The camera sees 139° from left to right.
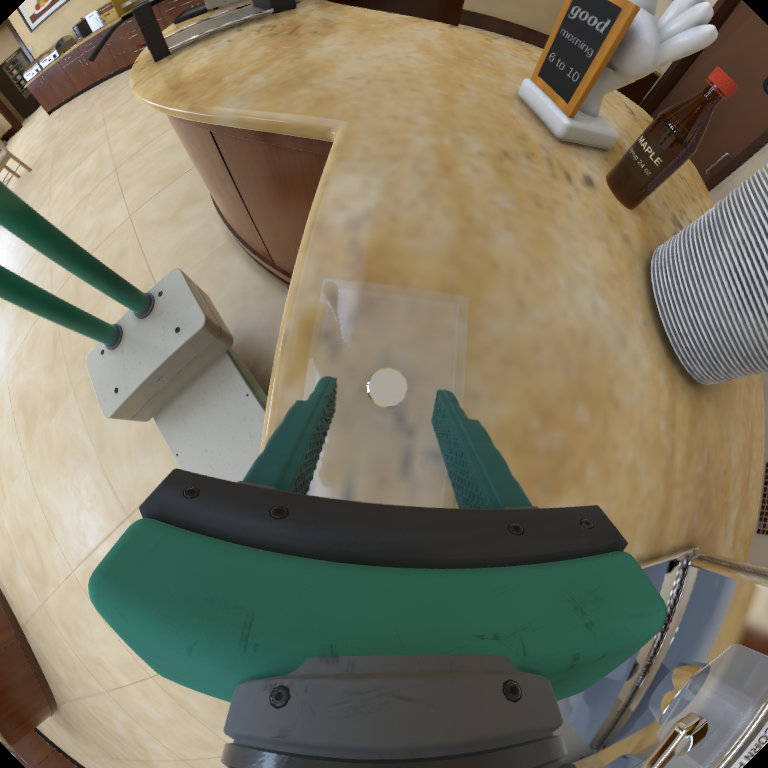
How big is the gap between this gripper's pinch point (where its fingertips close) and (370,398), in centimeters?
1.1

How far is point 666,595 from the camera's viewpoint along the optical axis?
22.3cm

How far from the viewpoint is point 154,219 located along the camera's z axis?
120.3 centimetres

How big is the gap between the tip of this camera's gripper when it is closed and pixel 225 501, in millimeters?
148

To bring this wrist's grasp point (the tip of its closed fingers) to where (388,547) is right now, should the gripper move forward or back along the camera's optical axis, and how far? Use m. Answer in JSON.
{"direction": "back", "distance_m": 0.146}

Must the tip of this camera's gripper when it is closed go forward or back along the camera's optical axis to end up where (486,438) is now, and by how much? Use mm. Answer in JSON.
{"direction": "back", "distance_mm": 66}

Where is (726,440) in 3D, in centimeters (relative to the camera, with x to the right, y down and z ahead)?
(52.5, 8.7, 27.4)

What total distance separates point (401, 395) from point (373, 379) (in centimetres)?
2.2

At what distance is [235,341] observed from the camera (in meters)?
1.13

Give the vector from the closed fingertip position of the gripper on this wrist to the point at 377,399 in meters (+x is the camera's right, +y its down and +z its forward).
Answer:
(-0.005, -0.001, 0.002)

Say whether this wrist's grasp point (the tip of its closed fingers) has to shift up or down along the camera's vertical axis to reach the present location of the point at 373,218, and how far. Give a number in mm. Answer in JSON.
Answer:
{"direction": "up", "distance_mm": 175}

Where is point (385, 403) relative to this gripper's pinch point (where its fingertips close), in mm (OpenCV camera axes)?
(0, 2, 2)

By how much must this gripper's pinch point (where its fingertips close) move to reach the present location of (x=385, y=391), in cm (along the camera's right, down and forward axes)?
(0.0, -0.6, 0.4)

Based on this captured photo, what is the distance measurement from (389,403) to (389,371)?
0.85 inches

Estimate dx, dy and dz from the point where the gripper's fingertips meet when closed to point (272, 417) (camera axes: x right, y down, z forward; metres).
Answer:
(-0.093, 0.017, 0.043)

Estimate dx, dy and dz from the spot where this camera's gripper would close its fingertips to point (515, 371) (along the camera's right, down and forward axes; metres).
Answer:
(0.117, -0.022, 0.059)

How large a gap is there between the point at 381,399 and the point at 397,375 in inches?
0.77

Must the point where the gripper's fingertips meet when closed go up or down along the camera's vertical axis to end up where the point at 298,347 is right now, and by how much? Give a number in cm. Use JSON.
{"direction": "up", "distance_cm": 4.2}

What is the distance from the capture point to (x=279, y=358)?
0.26m

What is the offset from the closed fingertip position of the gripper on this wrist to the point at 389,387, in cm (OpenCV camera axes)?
(0.3, -0.8, 0.4)
